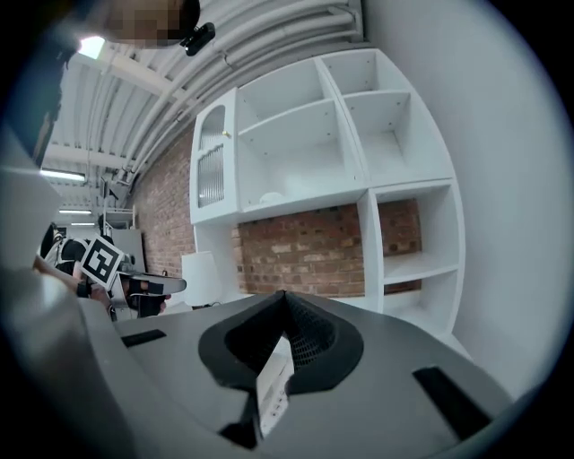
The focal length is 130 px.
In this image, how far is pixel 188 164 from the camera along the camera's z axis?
108.0 centimetres

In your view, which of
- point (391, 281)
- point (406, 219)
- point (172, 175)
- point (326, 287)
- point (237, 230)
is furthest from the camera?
point (172, 175)

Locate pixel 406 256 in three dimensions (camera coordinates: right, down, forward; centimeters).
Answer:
(48.5, 11.5, 44.4)

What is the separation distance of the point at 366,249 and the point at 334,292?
319 millimetres

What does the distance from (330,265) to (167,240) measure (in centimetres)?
172.2

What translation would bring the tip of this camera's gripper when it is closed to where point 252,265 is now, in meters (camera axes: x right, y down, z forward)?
(-0.216, 0.182, 0.723)

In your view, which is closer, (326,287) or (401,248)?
(401,248)

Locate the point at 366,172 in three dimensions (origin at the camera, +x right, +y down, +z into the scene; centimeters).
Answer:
(21.4, -15.3, 32.4)

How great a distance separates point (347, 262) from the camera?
0.627 metres

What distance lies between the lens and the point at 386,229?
0.554m

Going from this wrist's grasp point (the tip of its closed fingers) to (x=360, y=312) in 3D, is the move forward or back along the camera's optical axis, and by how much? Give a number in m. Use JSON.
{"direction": "back", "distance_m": 0.037}

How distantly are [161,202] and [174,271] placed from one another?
86.8 cm

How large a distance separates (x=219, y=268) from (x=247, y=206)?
399 millimetres

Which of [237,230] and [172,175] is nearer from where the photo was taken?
[237,230]

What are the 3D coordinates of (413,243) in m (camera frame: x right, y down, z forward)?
(0.592, 0.069, 0.506)

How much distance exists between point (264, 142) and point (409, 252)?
33.26 inches

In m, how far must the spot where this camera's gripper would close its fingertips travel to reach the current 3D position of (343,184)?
0.338

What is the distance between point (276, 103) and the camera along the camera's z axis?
1.959 ft

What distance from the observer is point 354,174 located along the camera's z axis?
0.379 meters

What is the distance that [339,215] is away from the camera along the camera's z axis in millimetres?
636

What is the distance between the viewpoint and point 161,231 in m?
1.332

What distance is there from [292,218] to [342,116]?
19.87 inches

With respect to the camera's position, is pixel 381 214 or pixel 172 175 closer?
pixel 381 214

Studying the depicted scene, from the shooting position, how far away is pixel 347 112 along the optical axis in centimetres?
33.1

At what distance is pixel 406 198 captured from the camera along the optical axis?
456 millimetres

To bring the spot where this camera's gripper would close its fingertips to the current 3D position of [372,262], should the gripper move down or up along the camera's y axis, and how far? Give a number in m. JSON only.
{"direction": "down", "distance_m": 0.052}

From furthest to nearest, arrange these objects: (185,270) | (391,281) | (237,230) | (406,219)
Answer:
1. (237,230)
2. (406,219)
3. (185,270)
4. (391,281)
